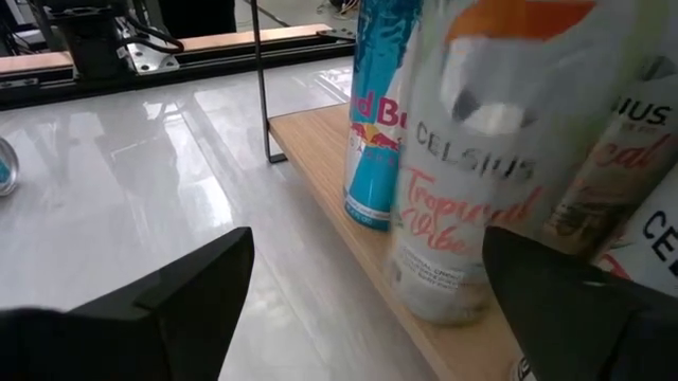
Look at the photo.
Along the tool axis, the blue Red Bull can at (x=370, y=126) sits beyond the tool tip by 6.9 centimeters.
The gripper's vertical error to the blue Red Bull can at (x=370, y=126), expressed in its own frame, is 2.6 centimeters up.
Seen from the wrist camera, the blue Red Bull can at (x=370, y=126) is offset from the fingertips by 0.5 centimeters to the right.
